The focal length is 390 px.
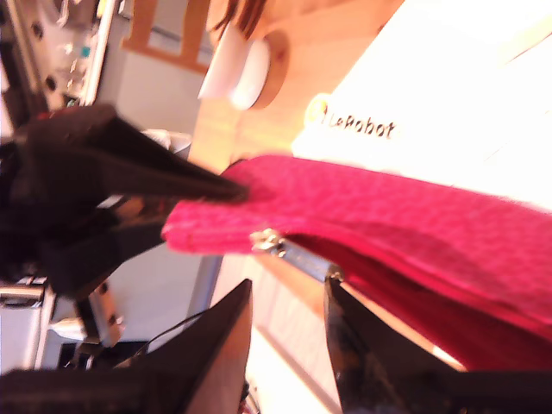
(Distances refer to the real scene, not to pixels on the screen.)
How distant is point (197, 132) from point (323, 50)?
0.48 metres

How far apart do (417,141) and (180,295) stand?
6.923 ft

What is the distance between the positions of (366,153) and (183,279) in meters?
1.99

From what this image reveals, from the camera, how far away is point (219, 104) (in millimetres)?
846

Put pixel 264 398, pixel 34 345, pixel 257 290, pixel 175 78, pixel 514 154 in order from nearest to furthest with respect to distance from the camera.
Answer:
pixel 514 154
pixel 264 398
pixel 257 290
pixel 175 78
pixel 34 345

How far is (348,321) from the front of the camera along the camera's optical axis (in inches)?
3.90

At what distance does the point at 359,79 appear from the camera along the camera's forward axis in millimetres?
456

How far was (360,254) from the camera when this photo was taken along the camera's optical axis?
0.12 m

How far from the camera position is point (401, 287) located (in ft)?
0.40

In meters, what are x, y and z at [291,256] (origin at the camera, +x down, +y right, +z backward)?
(0.016, 0.003, -0.128)

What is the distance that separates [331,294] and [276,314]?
0.43 m

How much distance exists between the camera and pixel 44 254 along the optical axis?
0.17m

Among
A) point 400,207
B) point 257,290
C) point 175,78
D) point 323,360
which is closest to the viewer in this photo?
point 400,207

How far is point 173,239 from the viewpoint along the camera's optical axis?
146 millimetres

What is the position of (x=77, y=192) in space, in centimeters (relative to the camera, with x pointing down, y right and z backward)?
(-0.7, -8.2, -15.7)

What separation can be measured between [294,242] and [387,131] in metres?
0.31

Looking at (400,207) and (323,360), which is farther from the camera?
(323,360)

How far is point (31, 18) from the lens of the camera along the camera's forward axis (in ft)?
0.52

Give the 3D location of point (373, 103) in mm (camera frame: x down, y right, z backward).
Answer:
(-115, 101, -428)

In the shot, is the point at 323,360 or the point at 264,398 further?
the point at 264,398

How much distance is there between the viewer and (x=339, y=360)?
0.357 feet

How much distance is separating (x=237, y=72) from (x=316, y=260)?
1.951 ft
